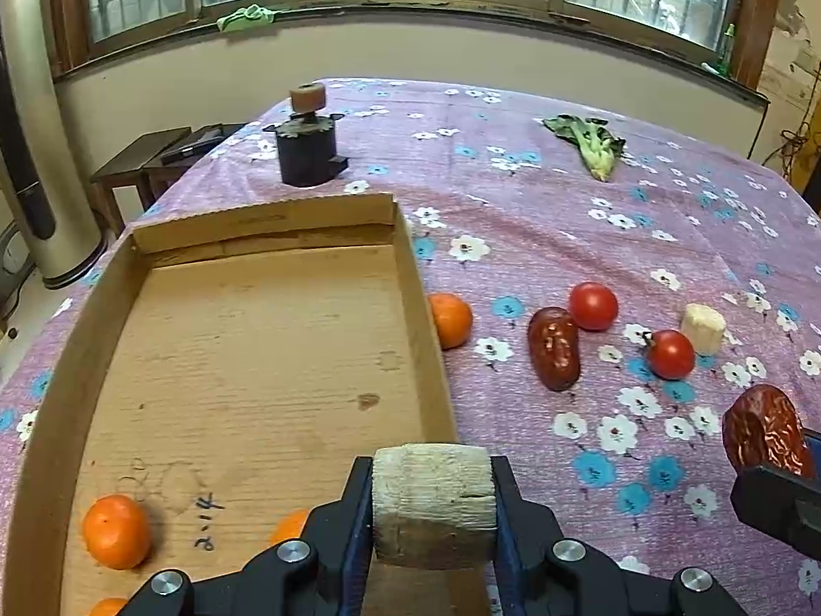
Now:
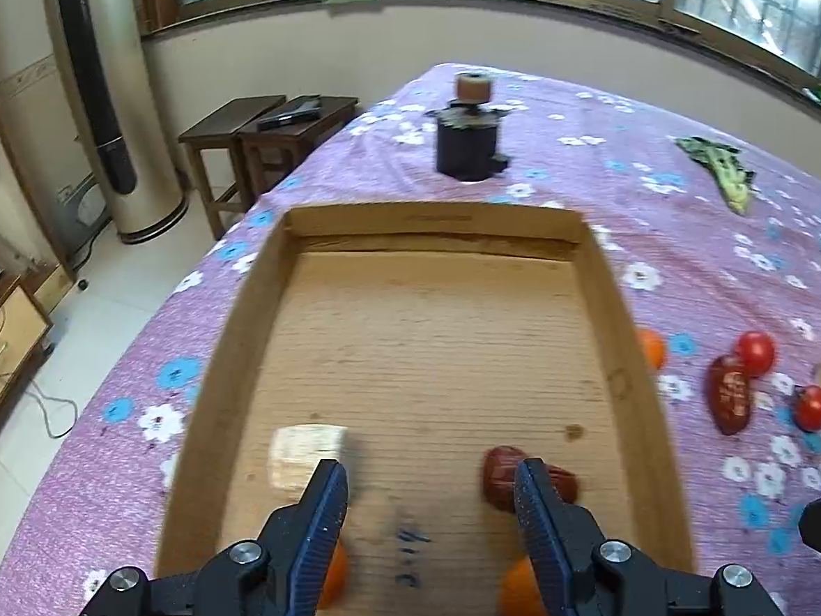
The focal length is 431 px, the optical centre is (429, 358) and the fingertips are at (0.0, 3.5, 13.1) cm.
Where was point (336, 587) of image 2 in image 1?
[146, 551]
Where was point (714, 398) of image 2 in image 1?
[536, 354]
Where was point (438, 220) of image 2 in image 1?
[259, 222]
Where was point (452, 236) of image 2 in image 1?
[274, 235]
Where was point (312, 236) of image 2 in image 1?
[156, 253]
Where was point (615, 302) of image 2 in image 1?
[412, 274]
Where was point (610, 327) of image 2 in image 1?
[409, 298]
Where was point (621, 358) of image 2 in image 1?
[415, 325]
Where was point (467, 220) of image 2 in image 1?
[283, 218]
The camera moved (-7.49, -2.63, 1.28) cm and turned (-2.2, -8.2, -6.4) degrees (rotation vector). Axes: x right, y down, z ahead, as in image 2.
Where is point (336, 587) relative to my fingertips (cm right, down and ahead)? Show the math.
Same point in image 1: (146, 551)
Lens distortion: too large to triangulate
Estimated depth ≈ 15.1 cm
Right of the camera ≈ -3.7 cm
Down from the camera ≈ 9.1 cm
From the fingertips = (right, down, depth) − fingertips = (-3.7, 9.1, 15.1) − (0.0, 3.5, 13.1) = (-3.7, 5.6, 2.0) cm
Between the fingers? no
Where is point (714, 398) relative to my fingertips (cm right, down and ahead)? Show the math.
Same point in image 1: (536, 354)
Lens distortion: too large to triangulate
Estimated depth ≈ 20.9 cm
Right of the camera ≈ 16.5 cm
Down from the camera ≈ 2.3 cm
From the fingertips = (right, down, depth) − fingertips = (16.5, 2.3, 20.9) − (0.0, 3.5, 13.1) = (16.5, -1.2, 7.8) cm
Between the fingers? no
